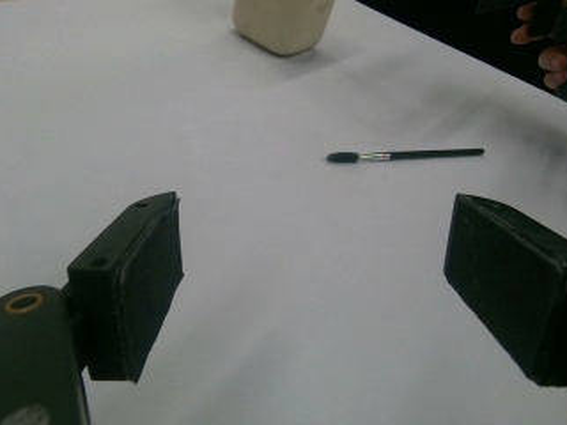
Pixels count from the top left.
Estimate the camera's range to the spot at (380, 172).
0.298 m
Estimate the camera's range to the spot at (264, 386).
0.165 m
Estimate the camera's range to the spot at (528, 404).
0.195 m
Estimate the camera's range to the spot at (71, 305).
0.067 m
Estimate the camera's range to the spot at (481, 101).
0.438 m
